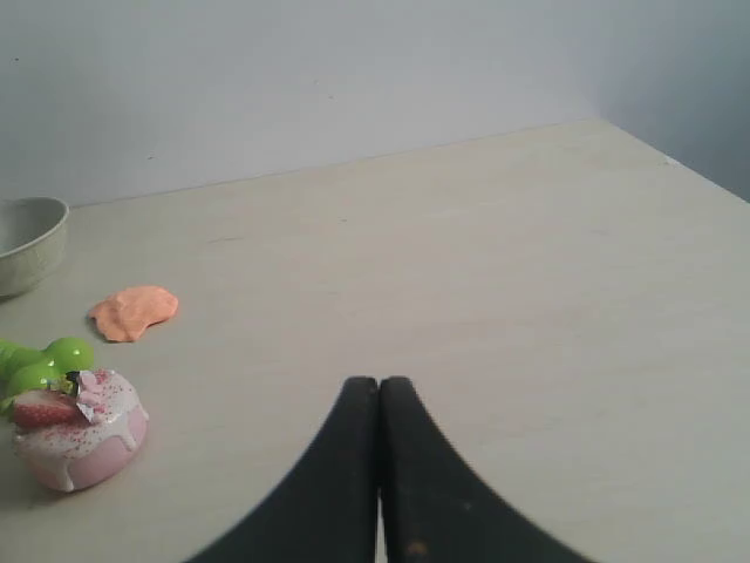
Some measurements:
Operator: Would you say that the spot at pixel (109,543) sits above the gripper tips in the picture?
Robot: No.
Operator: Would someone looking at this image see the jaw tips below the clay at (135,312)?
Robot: Yes.
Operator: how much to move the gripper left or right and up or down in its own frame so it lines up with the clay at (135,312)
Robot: Left 0.187 metres, down 0.128 metres.
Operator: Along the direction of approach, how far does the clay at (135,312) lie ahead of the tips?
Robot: Approximately 0.319 metres.
